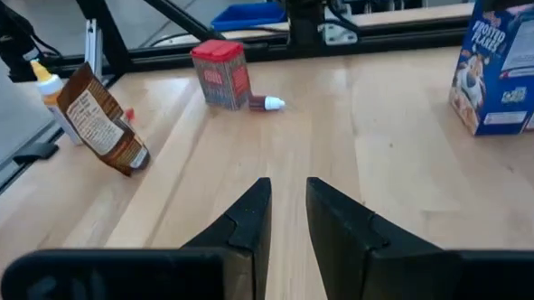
**If the robot clears objects from right to left in the image, which does it pick first, the brown packet at x=89, y=107 or the tiny bottle at x=262, y=102?
A: the tiny bottle B: the brown packet**
A: the tiny bottle

**In image coordinates where x increases rightward, what sign, positive or negative, does the horizontal displacement from the yellow squeeze bottle at x=50, y=83 to the tiny bottle at x=262, y=102 have?
A: positive B: negative**
A: positive

**Seen through the back of a slide of this image, which side holds the yellow squeeze bottle at x=50, y=83, right or left?
A: left B: right**
B: right

**Would at least one of these be false in the camera view: 'the brown packet at x=89, y=107 is right of the gripper', 'the gripper is left of the brown packet at x=89, y=107'?
A: no B: yes**
B: yes

